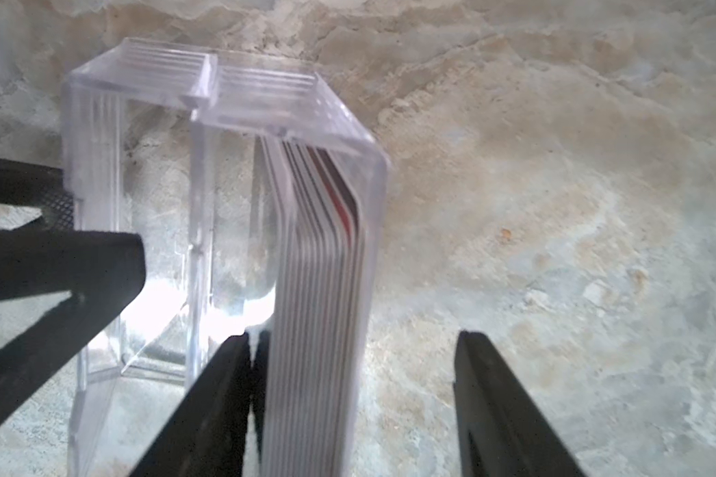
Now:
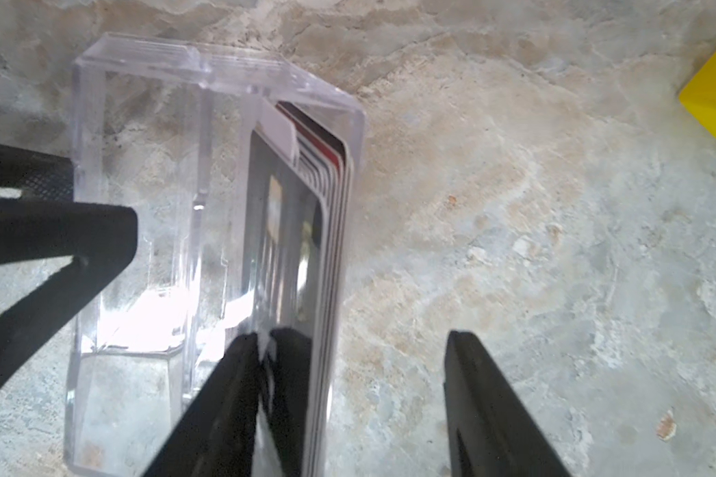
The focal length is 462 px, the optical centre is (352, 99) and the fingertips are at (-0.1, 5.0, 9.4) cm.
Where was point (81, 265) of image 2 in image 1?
[78, 300]
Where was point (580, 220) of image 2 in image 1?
[673, 265]
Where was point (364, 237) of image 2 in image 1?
[400, 272]
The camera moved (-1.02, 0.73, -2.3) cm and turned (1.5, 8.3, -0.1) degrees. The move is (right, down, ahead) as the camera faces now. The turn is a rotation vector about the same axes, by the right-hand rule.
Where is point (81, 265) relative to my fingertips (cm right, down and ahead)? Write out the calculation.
In image 1: (78, 300)
Lens distortion: small
With the camera's turn undone = (78, 300) rotated by (-1.5, -8.3, 0.1) degrees = (-27, 337)
Shift in x = -27 − 81 = -108 px
Pixels from centre = -27 − 352 = -379 px
Depth = (focal length × move right − pixels from centre × move ahead) ÷ shift = (462 × (-1.02) − (-379) × (-2.3)) ÷ (-108) = (-471.24 − 871.7) ÷ (-108) = -1342.94 ÷ (-108) = 12.4 cm
Right of the camera ≈ -7.3 cm
Down from the camera ≈ 4.1 cm
From the fingertips = (right, down, depth) − fingertips = (-7.3, 4.1, 12.4) − (-0.1, 5.0, 9.4) = (-7.2, -0.9, 3.0) cm
Is that point where the fingertips would close? no
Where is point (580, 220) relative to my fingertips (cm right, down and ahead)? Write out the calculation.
In image 1: (673, 265)
Lens distortion: small
With the camera's turn undone = (673, 265) rotated by (-1.5, -8.3, 0.1) degrees = (584, 265)
Shift in y = 265 − 220 = 45 px
Pixels from centre = 265 − 99 = 166 px
Depth = (focal length × move down − pixels from centre × move ahead) ÷ shift = (462 × 0.73 − 166 × (-2.3)) ÷ 45 = (337.26 − (-381.8)) ÷ 45 = 719.06 ÷ 45 = 16.0 cm
Right of the camera ≈ 7.9 cm
Down from the camera ≈ 3.9 cm
From the fingertips = (right, down, depth) − fingertips = (7.9, 3.9, 16.0) − (-0.1, 5.0, 9.4) = (8.0, -1.1, 6.6) cm
Is that point where the fingertips would close? no
